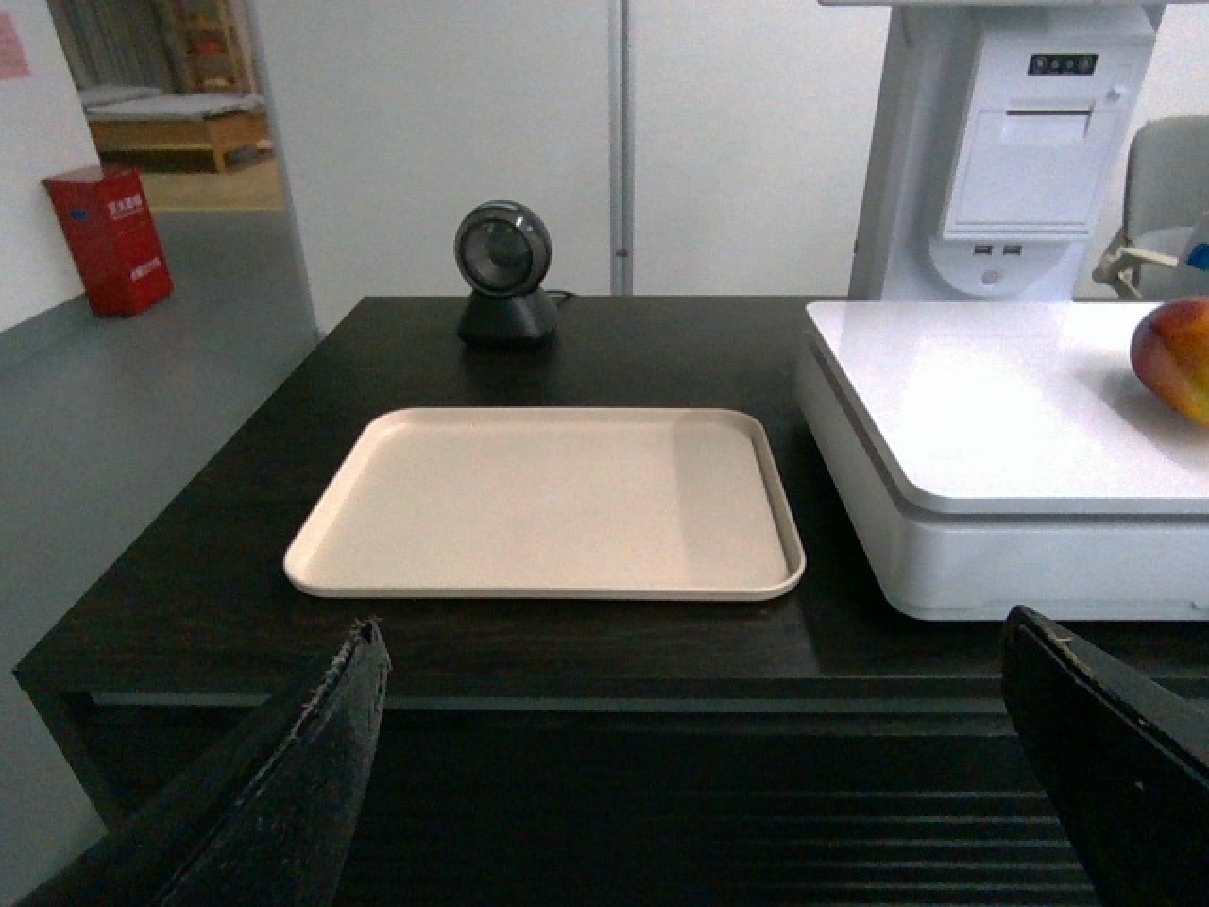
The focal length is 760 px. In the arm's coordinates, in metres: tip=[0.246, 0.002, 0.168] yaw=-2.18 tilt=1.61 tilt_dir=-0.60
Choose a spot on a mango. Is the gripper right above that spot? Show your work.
Mango: pixel (1179, 359)
Where the gripper would land: below the image
Offset right in the image ≈ 0.287 m
Offset up in the image ≈ 0.303 m
Image right, in the arm's axes = (cos(yaw), sin(yaw)) = (cos(-2.18), sin(-2.18)) = (-0.572, -0.820)
Image up, in the arm's axes = (-sin(yaw), cos(yaw)) = (0.820, -0.572)
Move = offset right · image right + offset up · image up = 0.287 · (-0.572, -0.820) + 0.303 · (0.820, -0.572) = (0.084, -0.409) m
Target = tip + move = (0.246, 0.002) + (0.084, -0.409) = (0.330, -0.407) m
Distance to move = √(0.084² + (-0.409)²) = 0.418 m
Lined up (within 0.02 m)? 0.418 ≥ 0.02, so no
